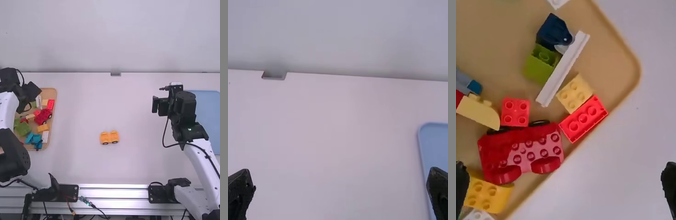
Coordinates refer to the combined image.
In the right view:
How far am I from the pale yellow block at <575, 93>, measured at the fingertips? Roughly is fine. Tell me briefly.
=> Around 164 millimeters to the pale yellow block at <575, 93>.
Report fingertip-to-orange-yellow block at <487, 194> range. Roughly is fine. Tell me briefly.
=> Looks like 174 millimeters.
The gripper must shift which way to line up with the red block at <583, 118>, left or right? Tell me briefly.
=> Right, judging by the image.
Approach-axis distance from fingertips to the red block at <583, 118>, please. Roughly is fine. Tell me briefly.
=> Approximately 156 millimeters.
